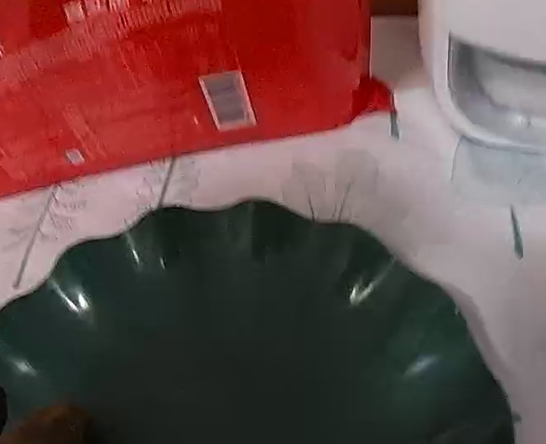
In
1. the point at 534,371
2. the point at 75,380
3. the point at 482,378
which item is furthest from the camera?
the point at 75,380

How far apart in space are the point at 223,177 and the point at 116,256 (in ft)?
0.269

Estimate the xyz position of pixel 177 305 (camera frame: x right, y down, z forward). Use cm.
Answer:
(-4.3, 3.6, 22.4)

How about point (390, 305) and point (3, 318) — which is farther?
point (3, 318)

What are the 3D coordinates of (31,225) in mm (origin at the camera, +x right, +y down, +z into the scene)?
(-154, -6, 305)

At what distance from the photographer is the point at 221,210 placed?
0.775 feet

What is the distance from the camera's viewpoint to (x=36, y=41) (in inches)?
8.97

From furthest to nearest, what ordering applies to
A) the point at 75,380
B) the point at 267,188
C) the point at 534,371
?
the point at 267,188 → the point at 75,380 → the point at 534,371

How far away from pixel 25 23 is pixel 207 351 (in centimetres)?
18.2

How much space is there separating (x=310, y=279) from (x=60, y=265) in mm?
121

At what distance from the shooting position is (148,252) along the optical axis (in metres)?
0.235

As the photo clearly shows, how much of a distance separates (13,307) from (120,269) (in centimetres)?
5.8

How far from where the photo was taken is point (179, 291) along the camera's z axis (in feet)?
0.746

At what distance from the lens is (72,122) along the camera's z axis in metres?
0.278

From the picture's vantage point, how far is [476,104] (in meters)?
0.264

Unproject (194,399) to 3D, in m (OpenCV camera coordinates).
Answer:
(-0.033, 0.070, 0.196)

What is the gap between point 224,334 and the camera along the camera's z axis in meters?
0.212

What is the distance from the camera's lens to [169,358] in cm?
21.0

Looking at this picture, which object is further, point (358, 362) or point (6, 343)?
point (6, 343)

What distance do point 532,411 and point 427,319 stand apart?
0.187 ft

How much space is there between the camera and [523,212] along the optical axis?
0.238 m

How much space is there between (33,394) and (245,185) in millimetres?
153
